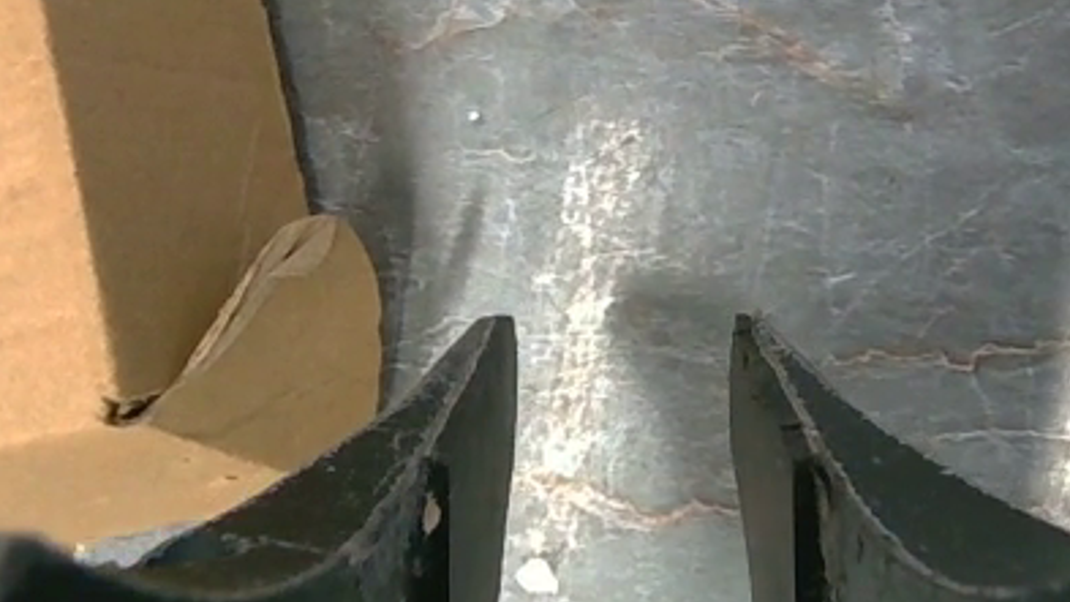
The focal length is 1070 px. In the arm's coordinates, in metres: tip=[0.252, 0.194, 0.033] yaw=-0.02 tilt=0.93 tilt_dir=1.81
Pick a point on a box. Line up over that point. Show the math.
Box: at (69, 317)
Going straight down, the gripper lands at: (664, 331)
Offset right in the picture ≈ -0.066 m
Offset up in the picture ≈ 0.005 m
Picture right, in the arm's axes = (cos(yaw), sin(yaw)) = (cos(-0.02), sin(-0.02)) = (1.000, -0.020)
Picture up, in the arm's axes = (-sin(yaw), cos(yaw)) = (0.020, 1.000)
Move = offset right × picture right + offset up × picture up = -0.066 × (1.000, -0.020) + 0.005 × (0.020, 1.000) = (-0.066, 0.006) m
Target = tip + move = (0.252, 0.194) + (-0.066, 0.006) = (0.186, 0.200) m
Length of the move = √((-0.066)² + 0.006²) = 0.066 m
Lined up already (within 0.02 m)? 0.066 ≥ 0.02, so no
